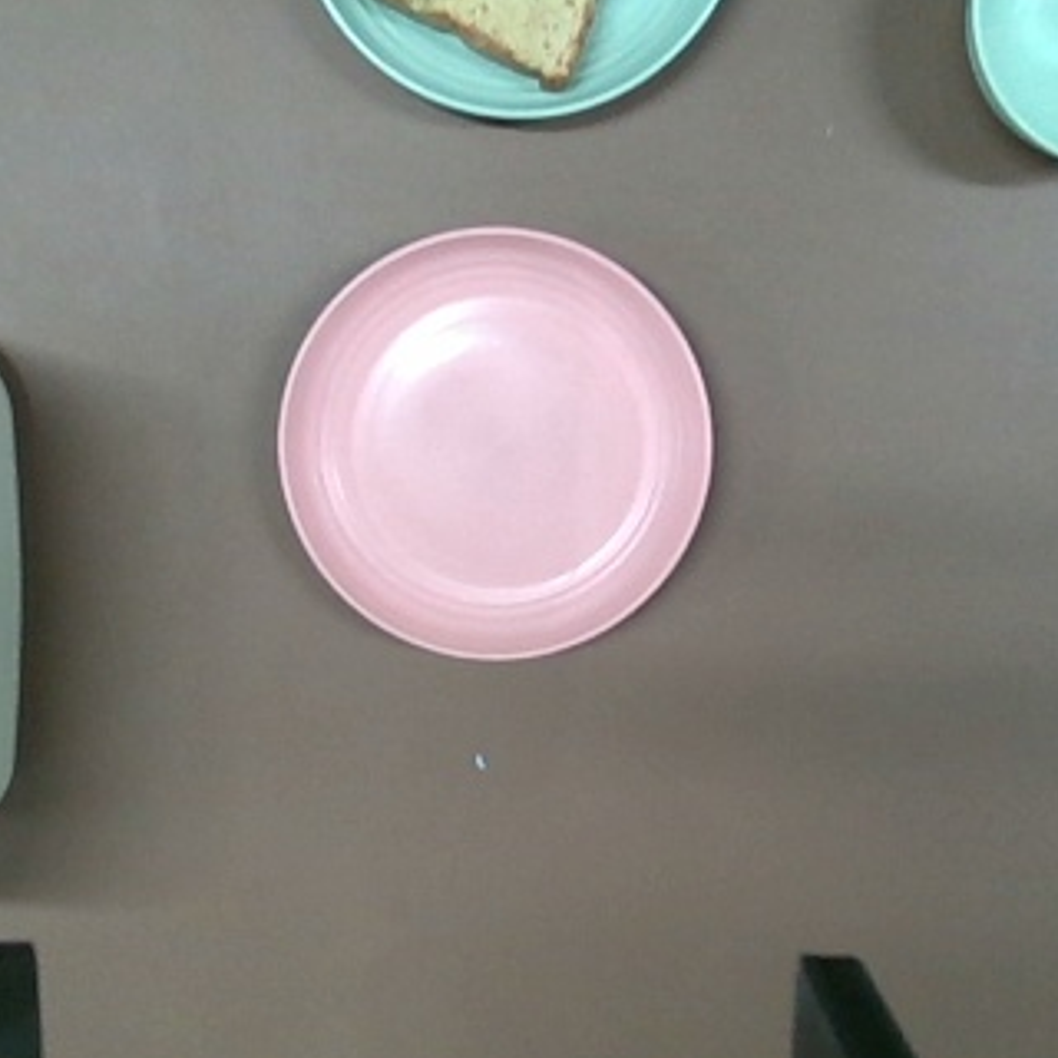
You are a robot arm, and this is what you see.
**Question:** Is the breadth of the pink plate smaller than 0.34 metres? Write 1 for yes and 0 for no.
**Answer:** 1

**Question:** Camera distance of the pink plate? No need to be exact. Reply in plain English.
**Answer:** Approximately 0.61 metres.

